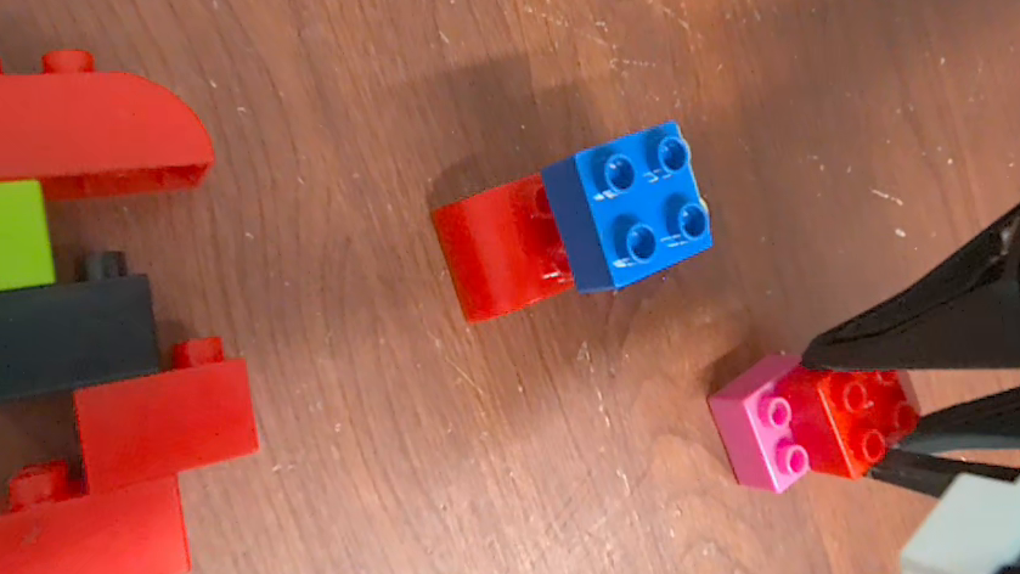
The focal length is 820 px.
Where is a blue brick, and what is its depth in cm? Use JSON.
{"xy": [627, 203], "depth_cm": 19.6}
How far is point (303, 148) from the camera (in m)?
0.22
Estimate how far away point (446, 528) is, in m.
0.23
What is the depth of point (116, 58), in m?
0.19
